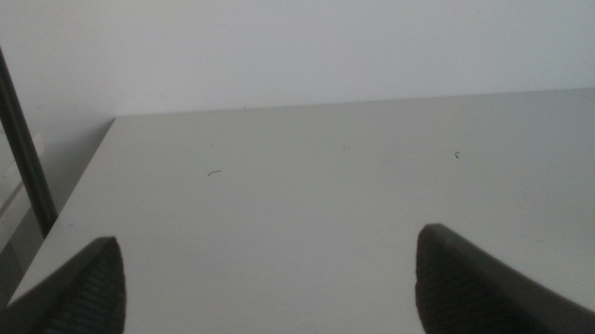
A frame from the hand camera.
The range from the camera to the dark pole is 0.411 m.
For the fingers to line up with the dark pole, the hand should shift 0.217 m to the left.
